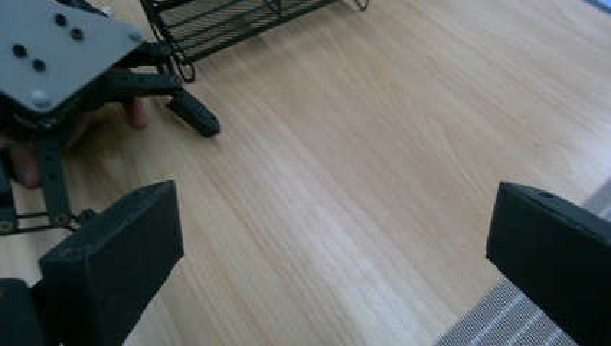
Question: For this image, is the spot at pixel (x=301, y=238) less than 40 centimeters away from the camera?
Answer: yes

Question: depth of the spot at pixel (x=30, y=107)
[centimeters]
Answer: 13.1 centimeters

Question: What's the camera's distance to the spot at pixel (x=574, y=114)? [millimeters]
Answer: 268 millimeters

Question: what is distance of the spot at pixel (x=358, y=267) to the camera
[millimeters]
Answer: 203 millimeters

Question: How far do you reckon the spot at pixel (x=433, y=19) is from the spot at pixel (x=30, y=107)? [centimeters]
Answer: 34.8 centimeters

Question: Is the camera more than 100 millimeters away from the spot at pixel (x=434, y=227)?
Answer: yes

